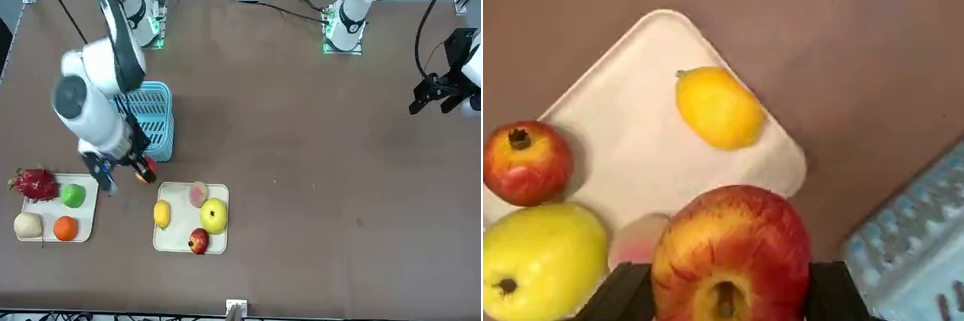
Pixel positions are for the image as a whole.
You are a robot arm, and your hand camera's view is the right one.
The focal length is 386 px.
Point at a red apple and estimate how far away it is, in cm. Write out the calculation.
Position in the image: (728, 273)
Edges: (653, 271), (808, 283)
Apparent size = √((808 − 653)² + (283 − 271)²) = 155 px
Actual size ≈ 5.1 cm
Distance = focal length × actual size / apparent size = 386 × 5.1 / 155 = 12.7 cm
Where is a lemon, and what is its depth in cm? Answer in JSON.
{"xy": [719, 109], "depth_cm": 32.1}
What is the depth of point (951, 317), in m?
0.403
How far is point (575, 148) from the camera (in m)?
0.390
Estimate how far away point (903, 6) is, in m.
0.358
